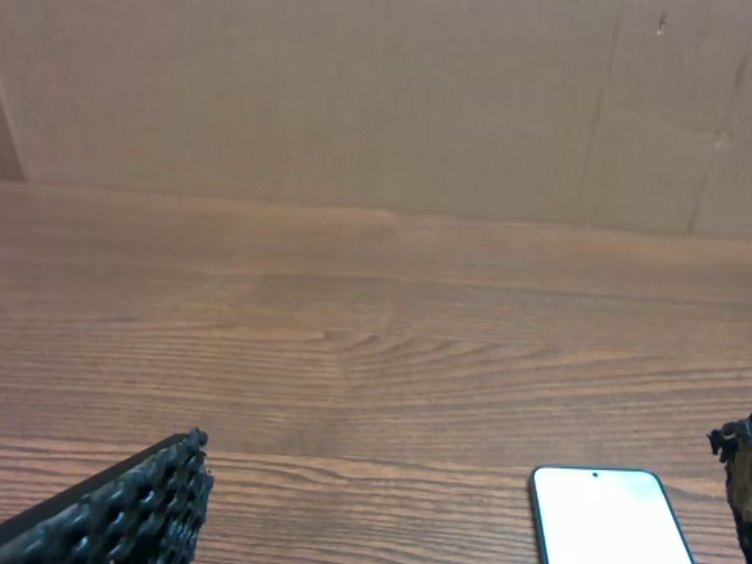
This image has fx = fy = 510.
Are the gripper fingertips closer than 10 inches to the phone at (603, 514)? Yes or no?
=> yes
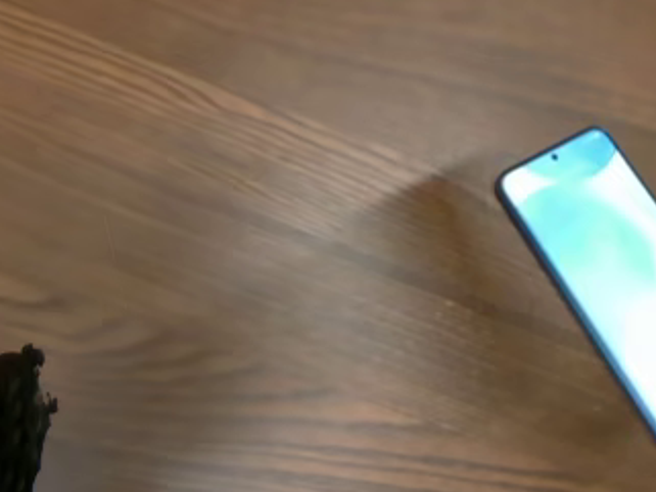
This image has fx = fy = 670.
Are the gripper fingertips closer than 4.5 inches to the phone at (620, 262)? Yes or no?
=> no
